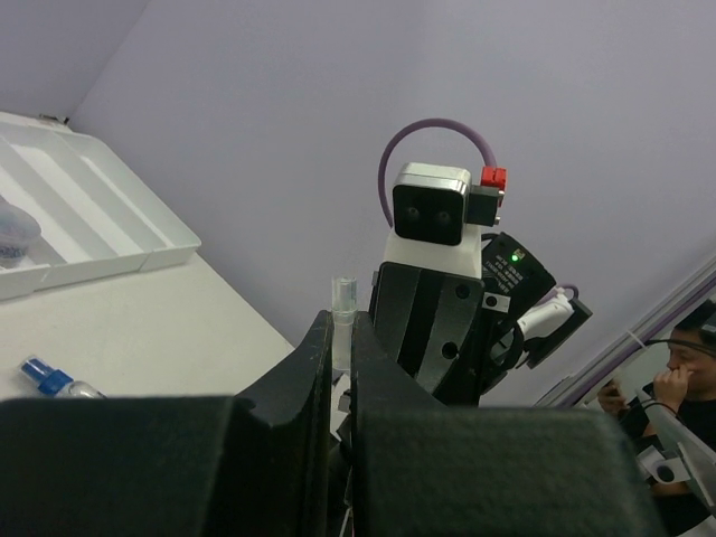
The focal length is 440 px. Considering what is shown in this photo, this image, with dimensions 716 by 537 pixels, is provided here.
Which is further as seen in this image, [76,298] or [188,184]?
[188,184]

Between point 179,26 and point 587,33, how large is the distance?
70.1cm

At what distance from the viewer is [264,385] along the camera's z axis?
3.50 inches

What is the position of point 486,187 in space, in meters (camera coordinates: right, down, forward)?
(0.067, -0.047, 0.240)

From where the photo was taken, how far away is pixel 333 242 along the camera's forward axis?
2.623ft

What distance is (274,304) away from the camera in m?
0.83

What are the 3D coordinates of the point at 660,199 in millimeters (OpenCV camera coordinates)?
(469, -114, 684)

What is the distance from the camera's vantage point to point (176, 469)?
0.106 feet

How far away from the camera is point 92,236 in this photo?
0.57m

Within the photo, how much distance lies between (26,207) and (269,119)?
0.40m

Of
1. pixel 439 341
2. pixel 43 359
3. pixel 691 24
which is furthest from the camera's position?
pixel 691 24

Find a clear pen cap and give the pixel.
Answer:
[342, 303]

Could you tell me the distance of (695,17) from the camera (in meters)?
0.64

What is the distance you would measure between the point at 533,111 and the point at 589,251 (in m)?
0.25

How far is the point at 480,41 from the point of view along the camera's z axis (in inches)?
27.68

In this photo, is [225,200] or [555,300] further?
[225,200]

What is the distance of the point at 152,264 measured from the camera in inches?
25.21

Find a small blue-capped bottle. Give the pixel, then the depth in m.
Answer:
[50, 380], 0.376 m

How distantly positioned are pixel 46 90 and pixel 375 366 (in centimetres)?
93.5
